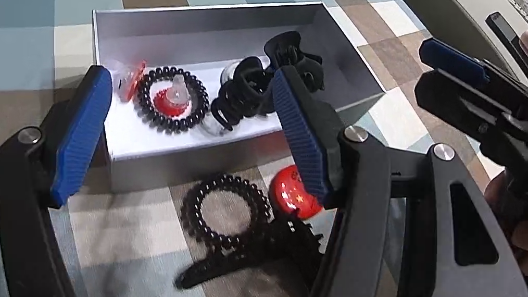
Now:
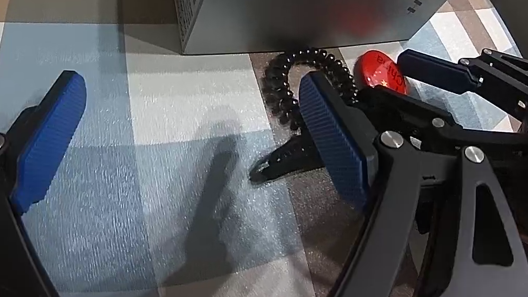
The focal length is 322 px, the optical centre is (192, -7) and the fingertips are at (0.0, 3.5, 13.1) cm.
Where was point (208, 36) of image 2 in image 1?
[130, 179]
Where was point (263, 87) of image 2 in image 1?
[181, 215]
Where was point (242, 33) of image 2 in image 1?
[160, 174]
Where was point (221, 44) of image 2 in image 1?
[143, 182]
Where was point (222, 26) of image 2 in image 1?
[139, 172]
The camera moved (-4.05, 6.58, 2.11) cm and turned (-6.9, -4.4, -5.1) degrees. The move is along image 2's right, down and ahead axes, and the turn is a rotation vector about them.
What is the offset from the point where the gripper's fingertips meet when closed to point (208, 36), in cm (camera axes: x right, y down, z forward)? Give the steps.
Same point in image 1: (130, 179)
Lens distortion: too large to triangulate
Depth ≈ 14.8 cm
Right of the camera = (x - centre x) * depth / focal length = (208 - 192) * 14.8 / 322 = 0.7 cm
Down from the camera = (y - centre y) * depth / focal length = (36 - (-7)) * 14.8 / 322 = 2.0 cm
Offset = (right, down, depth) - fingertips = (0.7, 2.0, 14.8) - (0.0, 3.5, 13.1) = (0.7, -1.5, 1.7) cm
Between the fingers? no
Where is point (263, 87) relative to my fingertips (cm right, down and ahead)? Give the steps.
Same point in image 1: (181, 215)
Lens distortion: too large to triangulate
Depth ≈ 15.5 cm
Right of the camera ≈ 3.6 cm
Down from the camera ≈ 4.7 cm
Offset = (right, down, depth) - fingertips = (3.6, 4.7, 15.5) - (0.0, 3.5, 13.1) = (3.6, 1.2, 2.4) cm
Between the fingers? no
